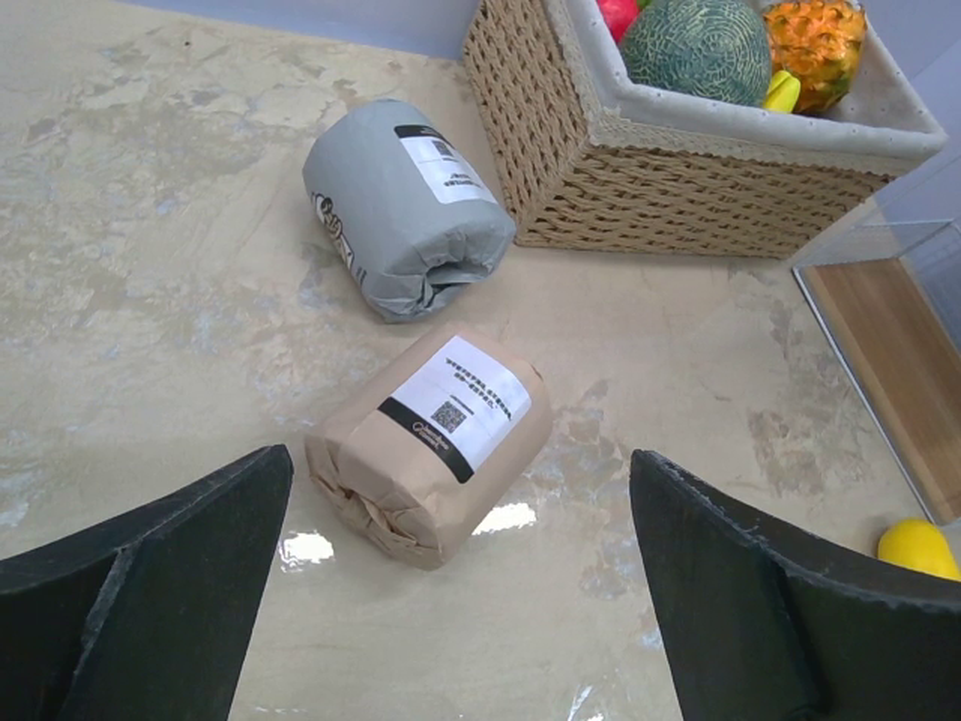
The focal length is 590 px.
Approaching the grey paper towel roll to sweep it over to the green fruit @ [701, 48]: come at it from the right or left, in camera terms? left
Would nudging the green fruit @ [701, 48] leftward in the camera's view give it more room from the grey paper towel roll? no
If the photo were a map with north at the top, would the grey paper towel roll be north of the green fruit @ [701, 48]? no
